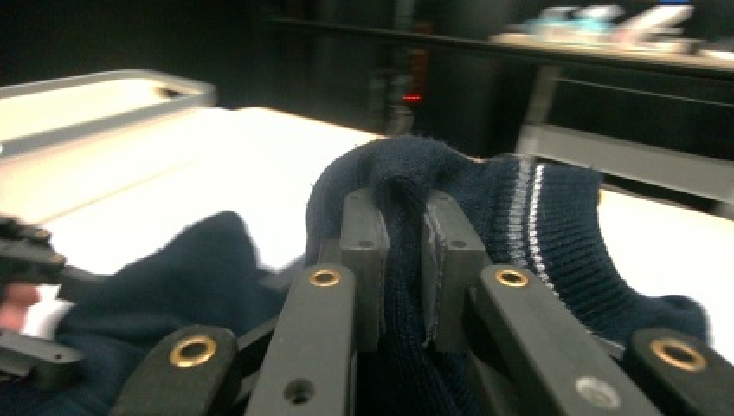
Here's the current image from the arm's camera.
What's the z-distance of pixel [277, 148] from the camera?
about 0.539m
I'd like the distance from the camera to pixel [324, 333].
about 0.057m
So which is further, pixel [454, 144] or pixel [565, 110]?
pixel [454, 144]
